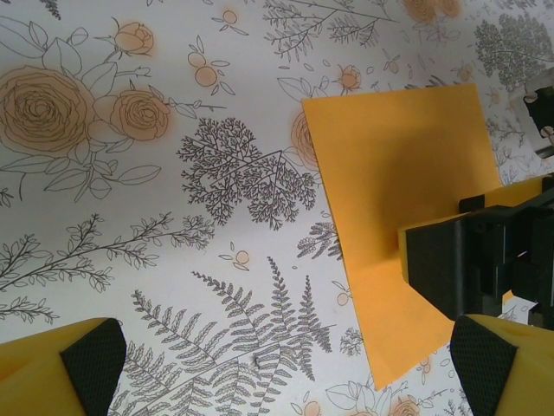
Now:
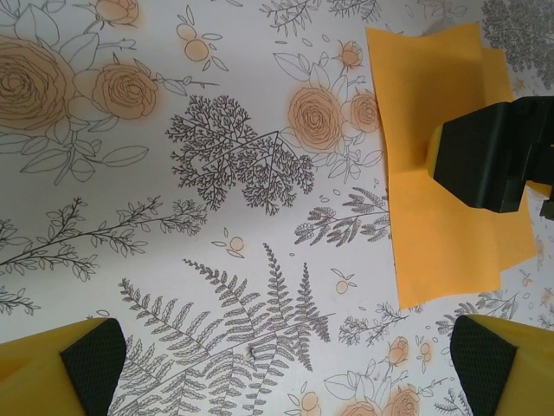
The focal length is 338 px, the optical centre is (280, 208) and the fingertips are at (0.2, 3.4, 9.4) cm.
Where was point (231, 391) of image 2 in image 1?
[236, 399]
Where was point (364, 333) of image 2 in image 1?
[365, 344]
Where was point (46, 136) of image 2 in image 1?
[68, 157]
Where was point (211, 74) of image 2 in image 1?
[219, 98]
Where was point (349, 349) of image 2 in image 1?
[350, 360]
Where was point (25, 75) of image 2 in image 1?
[50, 102]
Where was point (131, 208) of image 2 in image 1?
[144, 223]
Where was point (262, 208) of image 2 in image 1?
[267, 223]
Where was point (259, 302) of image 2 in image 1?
[263, 313]
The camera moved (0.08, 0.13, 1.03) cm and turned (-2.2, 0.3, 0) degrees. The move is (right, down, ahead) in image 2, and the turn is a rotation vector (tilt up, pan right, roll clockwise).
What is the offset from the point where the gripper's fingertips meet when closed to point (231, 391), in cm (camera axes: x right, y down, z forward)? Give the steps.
In image 1: (236, 399)
Lens distortion: small
Corrected for the turn = (236, 399) rotated by (2.2, -0.3, 0) degrees = (235, 382)
Parallax in y = 382 − 391 = -9 px, too small to triangulate
Estimated depth ≈ 17.0 cm
Right of the camera = (x − centre x) × depth ÷ focal length = (231 − 280) × 17.0 ÷ 338 = -2.5 cm
Down from the camera = (y − centre y) × depth ÷ focal length = (391 − 208) × 17.0 ÷ 338 = 9.2 cm
Offset = (right, down, depth) − fingertips = (-2.5, 9.2, 17.0) − (0.2, 3.4, 9.4) = (-2.7, 5.8, 7.6) cm
Would the fingertips close on that exact spot? no
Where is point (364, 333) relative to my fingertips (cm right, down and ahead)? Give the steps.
In image 1: (365, 344)
Lens distortion: small
Corrected for the turn = (365, 344) rotated by (2.2, -0.3, 0) degrees = (362, 329)
Parallax in y = 329 − 333 = -4 px, too small to triangulate
Estimated depth ≈ 21.2 cm
Right of the camera = (x − centre x) × depth ÷ focal length = (364 − 280) × 21.2 ÷ 338 = 5.3 cm
Down from the camera = (y − centre y) × depth ÷ focal length = (333 − 208) × 21.2 ÷ 338 = 7.8 cm
Offset = (right, down, depth) − fingertips = (5.3, 7.8, 21.2) − (0.2, 3.4, 9.4) = (5.1, 4.4, 11.8) cm
Would the fingertips close on that exact spot? no
